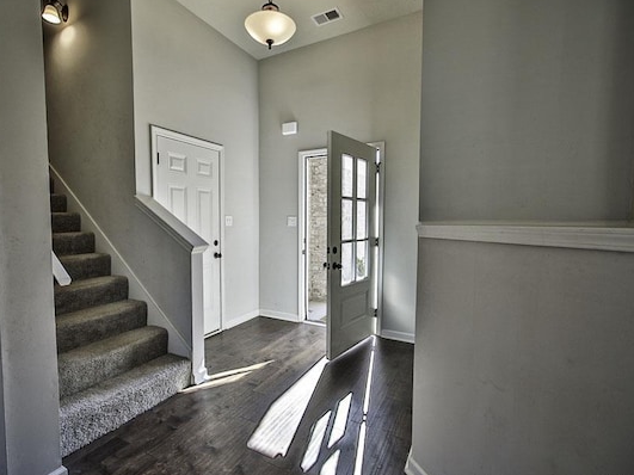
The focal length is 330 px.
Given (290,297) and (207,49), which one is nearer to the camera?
(207,49)

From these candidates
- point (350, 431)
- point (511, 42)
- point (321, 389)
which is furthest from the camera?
point (321, 389)

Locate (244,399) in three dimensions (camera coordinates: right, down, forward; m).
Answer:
(-0.55, 1.21, 2.42)

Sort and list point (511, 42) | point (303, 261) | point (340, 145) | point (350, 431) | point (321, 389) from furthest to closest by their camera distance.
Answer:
1. point (303, 261)
2. point (340, 145)
3. point (321, 389)
4. point (350, 431)
5. point (511, 42)

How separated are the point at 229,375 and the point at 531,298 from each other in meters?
2.39

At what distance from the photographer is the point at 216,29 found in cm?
361

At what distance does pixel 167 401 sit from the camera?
2.35 m

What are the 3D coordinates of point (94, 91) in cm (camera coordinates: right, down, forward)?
(-213, -140, 302)

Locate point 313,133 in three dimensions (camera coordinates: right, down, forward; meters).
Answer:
(-0.06, -1.26, 4.01)

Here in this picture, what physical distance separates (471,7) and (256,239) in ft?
11.0

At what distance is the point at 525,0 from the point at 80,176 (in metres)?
3.72

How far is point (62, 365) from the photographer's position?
6.44 ft

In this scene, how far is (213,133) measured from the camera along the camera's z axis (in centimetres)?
363

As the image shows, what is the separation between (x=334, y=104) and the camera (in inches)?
153

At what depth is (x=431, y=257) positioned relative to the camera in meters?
1.65

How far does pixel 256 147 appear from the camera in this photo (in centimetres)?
430

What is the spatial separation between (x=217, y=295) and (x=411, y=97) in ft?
9.79

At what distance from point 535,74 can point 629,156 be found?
0.45 m

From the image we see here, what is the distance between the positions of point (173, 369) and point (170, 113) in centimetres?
233

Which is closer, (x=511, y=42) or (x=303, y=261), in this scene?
(x=511, y=42)

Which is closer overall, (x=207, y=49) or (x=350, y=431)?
(x=350, y=431)

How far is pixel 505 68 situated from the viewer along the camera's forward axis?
4.76ft

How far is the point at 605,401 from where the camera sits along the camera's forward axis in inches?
37.1
